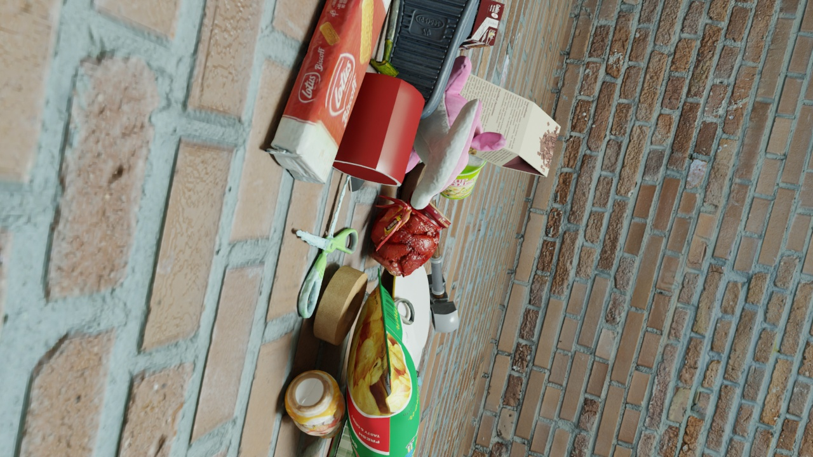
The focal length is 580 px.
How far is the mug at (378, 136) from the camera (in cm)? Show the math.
Endpoints: (399, 78), (364, 180)
Real span ≈ 11.9 cm
Apparent span = √((399 - 364)² + (180 - 78)²) = 108 px
Depth = focal length · real span / apparent span = 580 · 11.9 / 108 = 63.9 cm
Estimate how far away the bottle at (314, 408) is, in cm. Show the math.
Endpoints: (315, 369), (315, 436)
Real span ≈ 7.8 cm
Apparent span = 436 - 369 = 67 px
Depth = focal length · real span / apparent span = 580 · 7.8 / 67 = 67.5 cm
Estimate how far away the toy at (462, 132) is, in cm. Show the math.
Endpoints: (465, 56), (417, 209)
Real span ≈ 21.2 cm
Apparent span = √((465 - 417)² + (209 - 56)²) = 160 px
Depth = focal length · real span / apparent span = 580 · 21.2 / 160 = 76.8 cm
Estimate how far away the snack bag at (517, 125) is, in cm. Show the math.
Endpoints: (461, 92), (558, 135)
Real span ≈ 17.2 cm
Apparent span = √((558 - 461)² + (135 - 92)²) = 106 px
Depth = focal length · real span / apparent span = 580 · 17.2 / 106 = 94.1 cm
